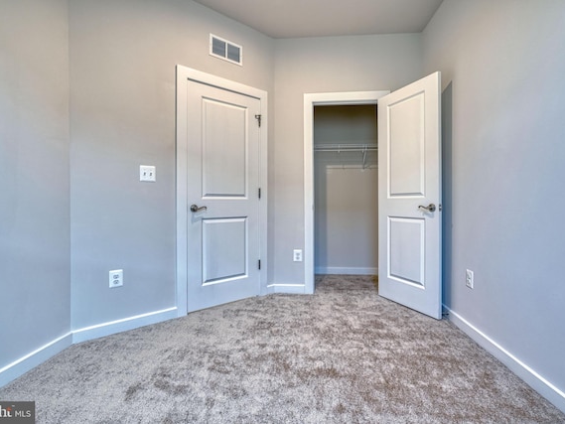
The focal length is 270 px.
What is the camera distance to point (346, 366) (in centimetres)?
149

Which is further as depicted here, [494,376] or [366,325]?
[366,325]

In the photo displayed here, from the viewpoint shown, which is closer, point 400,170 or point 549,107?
point 549,107

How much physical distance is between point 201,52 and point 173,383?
7.84 feet

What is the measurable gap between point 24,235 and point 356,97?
276 cm

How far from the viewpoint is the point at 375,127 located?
3.55 m

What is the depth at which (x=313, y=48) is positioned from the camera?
9.07 feet

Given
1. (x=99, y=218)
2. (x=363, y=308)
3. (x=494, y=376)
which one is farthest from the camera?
(x=363, y=308)

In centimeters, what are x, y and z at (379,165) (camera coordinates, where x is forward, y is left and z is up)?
(265, -95, 45)

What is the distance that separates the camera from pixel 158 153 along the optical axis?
6.84ft

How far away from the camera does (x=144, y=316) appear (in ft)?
6.68

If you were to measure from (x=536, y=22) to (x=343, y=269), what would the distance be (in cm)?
287

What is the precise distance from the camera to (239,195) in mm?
2543

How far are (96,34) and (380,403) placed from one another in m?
2.71

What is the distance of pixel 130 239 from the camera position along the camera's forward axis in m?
1.97

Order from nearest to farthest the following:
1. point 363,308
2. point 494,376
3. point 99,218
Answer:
1. point 494,376
2. point 99,218
3. point 363,308

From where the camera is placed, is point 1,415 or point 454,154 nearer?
point 1,415

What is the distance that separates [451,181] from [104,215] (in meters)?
2.55

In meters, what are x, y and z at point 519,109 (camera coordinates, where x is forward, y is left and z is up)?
(1.44, -1.25, 0.54)

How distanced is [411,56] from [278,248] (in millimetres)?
2321

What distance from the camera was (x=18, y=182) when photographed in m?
1.44

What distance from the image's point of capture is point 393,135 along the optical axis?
250 centimetres

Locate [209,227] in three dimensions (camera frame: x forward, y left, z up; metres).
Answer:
(2.37, 0.64, -0.14)
